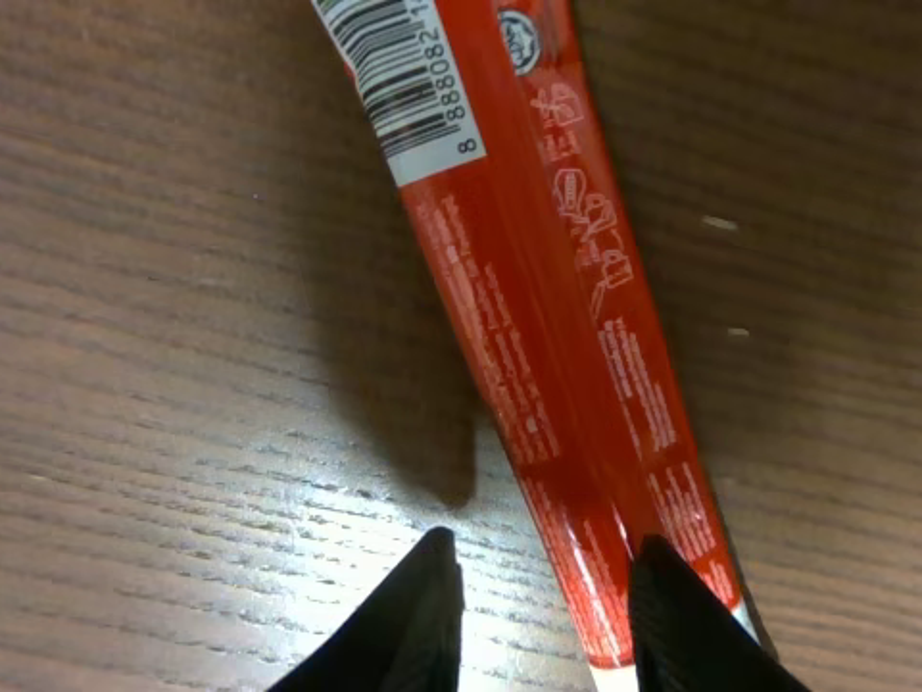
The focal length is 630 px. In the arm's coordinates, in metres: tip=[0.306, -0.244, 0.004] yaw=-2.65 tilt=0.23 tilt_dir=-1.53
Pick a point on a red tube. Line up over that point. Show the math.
Red tube: at (544, 329)
Going straight down, the gripper lands at: (540, 554)
Offset right in the image: about 0.000 m
Offset up in the image: about 0.036 m
Image right, in the arm's axes = (cos(yaw), sin(yaw)) = (cos(-2.65), sin(-2.65)) = (-0.882, -0.472)
Image up, in the arm's axes = (-sin(yaw), cos(yaw)) = (0.472, -0.882)
Move = offset right * image right + offset up * image up = 0.000 * (-0.882, -0.472) + 0.036 * (0.472, -0.882) = (0.017, -0.032) m
Target = tip + move = (0.306, -0.244) + (0.017, -0.032) = (0.323, -0.276) m
Distance to move = sqrt(0.017^2 + (-0.032)^2) = 0.036 m
Lined up before moving (within 0.02 m)? 0.036 >= 0.02, so no
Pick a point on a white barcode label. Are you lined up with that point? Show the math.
White barcode label: at (400, 70)
Going straight down, the gripper lands at: (540, 554)
Offset right in the image: about -0.018 m
Offset up in the image: about 0.070 m
Image right, in the arm's axes = (cos(yaw), sin(yaw)) = (cos(-2.65), sin(-2.65)) = (-0.882, -0.472)
Image up, in the arm's axes = (-sin(yaw), cos(yaw)) = (0.472, -0.882)
Move = offset right * image right + offset up * image up = -0.018 * (-0.882, -0.472) + 0.070 * (0.472, -0.882) = (0.049, -0.053) m
Target = tip + move = (0.306, -0.244) + (0.049, -0.053) = (0.355, -0.297) m
Distance to move = sqrt(0.049^2 + (-0.053)^2) = 0.072 m
Lined up (within 0.02 m)? 0.072 >= 0.02, so no
